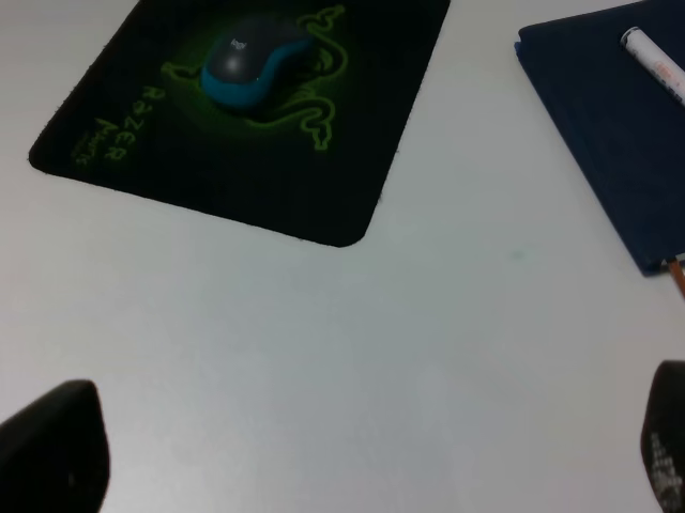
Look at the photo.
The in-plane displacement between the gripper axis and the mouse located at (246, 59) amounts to 0.07 m to the left and 0.03 m up.
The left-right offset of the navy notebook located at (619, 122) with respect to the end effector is 0.18 m to the right.
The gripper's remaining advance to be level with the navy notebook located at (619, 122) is 0.33 m.
